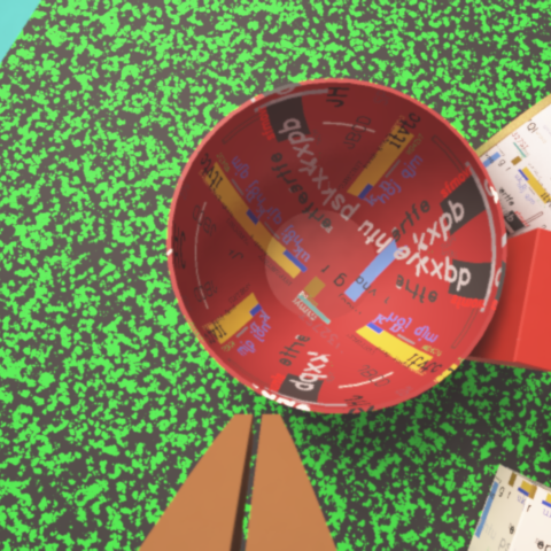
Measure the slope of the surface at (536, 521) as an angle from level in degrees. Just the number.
0
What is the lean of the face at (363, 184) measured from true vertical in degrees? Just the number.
40
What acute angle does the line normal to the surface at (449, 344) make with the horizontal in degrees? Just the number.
11
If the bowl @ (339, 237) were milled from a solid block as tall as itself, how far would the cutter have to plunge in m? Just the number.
0.080
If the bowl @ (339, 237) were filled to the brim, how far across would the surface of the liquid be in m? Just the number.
0.153
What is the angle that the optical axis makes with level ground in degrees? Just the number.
83
